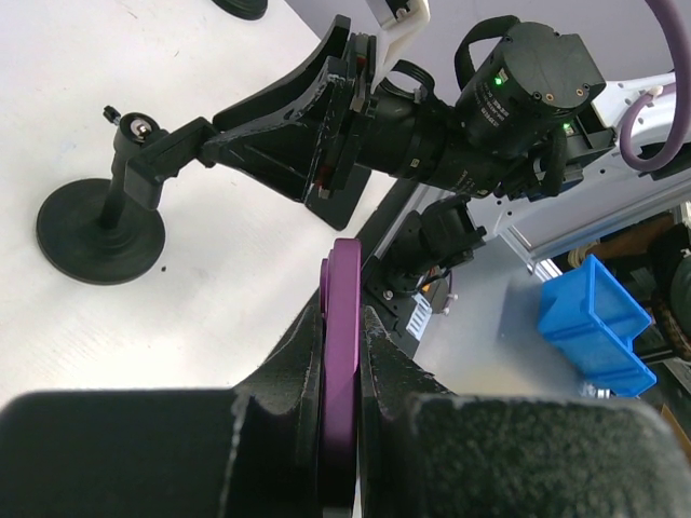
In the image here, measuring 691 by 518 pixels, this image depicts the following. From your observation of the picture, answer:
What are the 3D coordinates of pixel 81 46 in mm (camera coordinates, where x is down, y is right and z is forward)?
(-252, -307, 483)

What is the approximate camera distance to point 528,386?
72.9 centimetres

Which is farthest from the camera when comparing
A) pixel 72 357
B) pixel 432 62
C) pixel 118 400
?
pixel 432 62

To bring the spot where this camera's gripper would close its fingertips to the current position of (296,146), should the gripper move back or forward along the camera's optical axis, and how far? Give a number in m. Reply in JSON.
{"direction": "forward", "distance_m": 0.130}

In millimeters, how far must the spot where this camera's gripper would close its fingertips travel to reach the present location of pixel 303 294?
390

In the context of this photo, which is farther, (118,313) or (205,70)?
(205,70)

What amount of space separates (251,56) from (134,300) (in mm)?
422

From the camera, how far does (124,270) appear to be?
412 mm

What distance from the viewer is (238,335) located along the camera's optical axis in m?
0.463

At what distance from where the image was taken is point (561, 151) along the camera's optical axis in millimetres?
290

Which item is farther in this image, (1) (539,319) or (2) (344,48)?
(1) (539,319)

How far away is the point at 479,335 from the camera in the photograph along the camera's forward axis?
0.705m

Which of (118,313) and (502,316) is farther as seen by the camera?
(502,316)

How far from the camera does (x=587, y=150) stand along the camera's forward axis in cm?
31.2

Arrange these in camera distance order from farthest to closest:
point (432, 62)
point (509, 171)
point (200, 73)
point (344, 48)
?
point (432, 62), point (200, 73), point (509, 171), point (344, 48)

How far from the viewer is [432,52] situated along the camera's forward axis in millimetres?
740

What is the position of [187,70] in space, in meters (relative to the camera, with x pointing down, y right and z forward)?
(-0.260, -0.214, 0.559)

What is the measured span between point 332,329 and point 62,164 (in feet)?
1.459

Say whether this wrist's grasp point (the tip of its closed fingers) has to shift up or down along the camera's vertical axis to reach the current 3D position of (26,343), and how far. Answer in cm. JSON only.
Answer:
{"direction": "down", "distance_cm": 4.8}

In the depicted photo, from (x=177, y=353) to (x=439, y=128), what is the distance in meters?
0.323

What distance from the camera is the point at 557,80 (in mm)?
229

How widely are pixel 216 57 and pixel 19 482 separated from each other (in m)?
0.667

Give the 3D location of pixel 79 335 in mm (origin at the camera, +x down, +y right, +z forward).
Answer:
(62, -242, 377)

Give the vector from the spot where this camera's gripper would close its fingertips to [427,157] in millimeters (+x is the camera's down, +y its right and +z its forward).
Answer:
(-91, 55, 138)

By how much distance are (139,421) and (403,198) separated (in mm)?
713

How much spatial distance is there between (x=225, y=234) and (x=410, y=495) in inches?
19.38

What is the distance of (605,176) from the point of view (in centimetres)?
47.7
